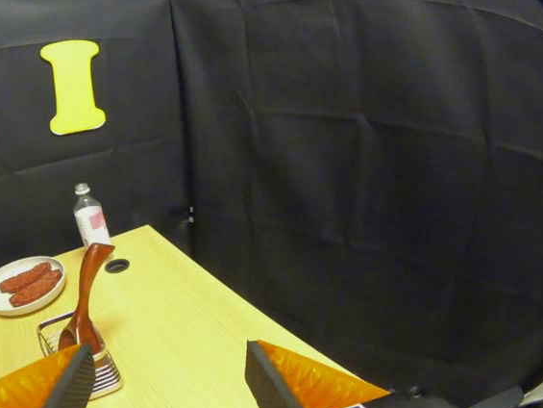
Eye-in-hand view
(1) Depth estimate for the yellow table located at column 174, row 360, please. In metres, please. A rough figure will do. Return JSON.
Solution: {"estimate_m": 0.37}
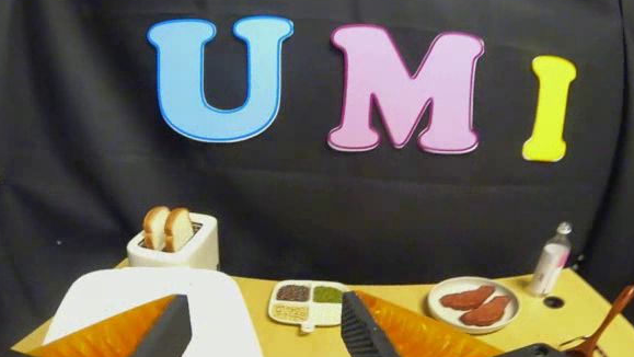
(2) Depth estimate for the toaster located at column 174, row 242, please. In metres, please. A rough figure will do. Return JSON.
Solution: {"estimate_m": 0.63}
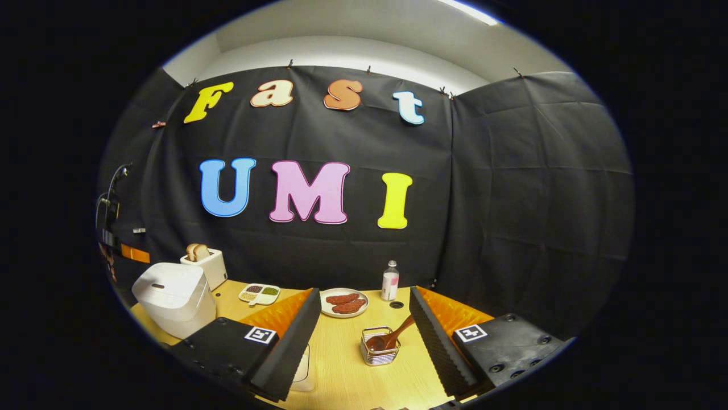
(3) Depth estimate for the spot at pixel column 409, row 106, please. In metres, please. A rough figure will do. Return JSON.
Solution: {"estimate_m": 0.98}
